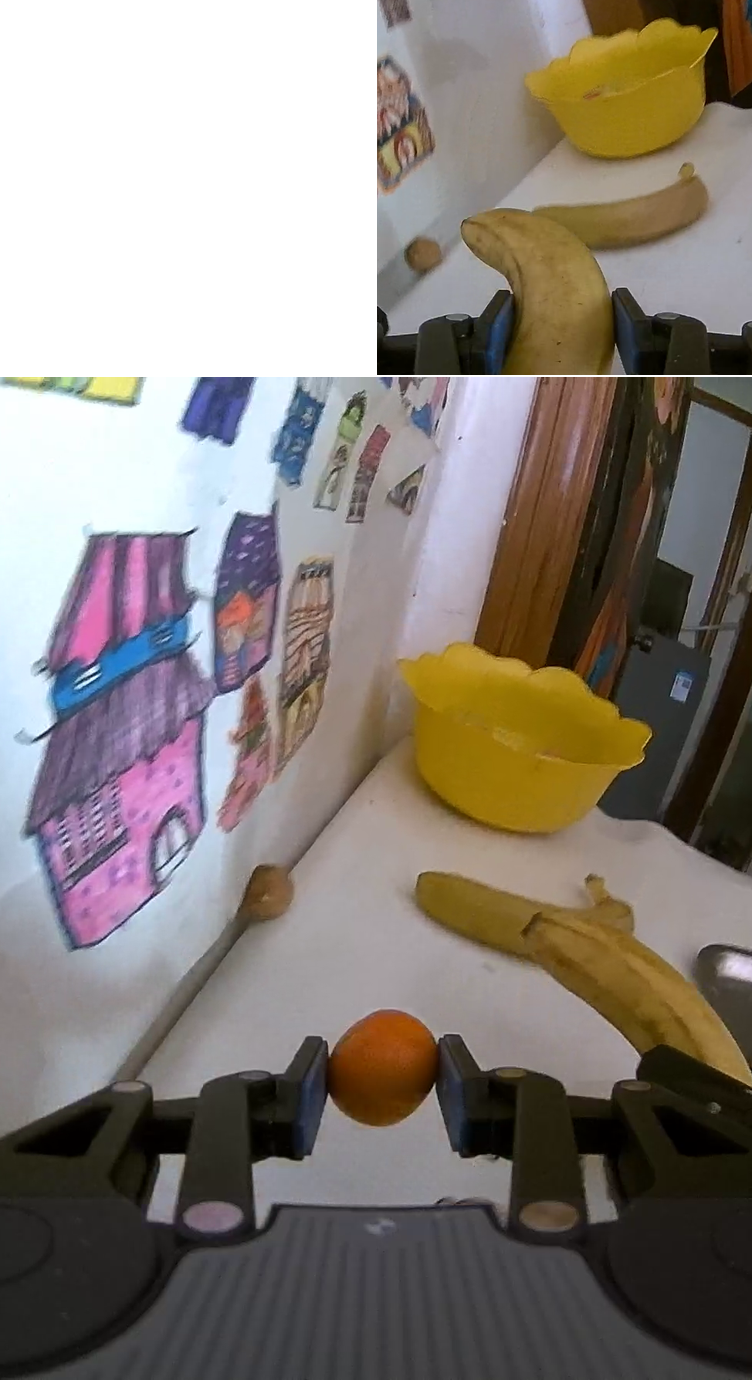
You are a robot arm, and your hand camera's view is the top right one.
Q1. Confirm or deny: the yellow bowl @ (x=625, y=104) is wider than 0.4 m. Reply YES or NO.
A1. NO.

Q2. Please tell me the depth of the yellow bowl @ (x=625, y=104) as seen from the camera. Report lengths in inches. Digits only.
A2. 15.0

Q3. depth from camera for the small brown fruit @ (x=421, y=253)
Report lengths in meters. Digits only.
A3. 0.337

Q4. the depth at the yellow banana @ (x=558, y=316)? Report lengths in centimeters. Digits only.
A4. 11.9

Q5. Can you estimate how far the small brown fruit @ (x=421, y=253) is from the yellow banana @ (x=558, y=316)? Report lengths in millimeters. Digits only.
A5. 248

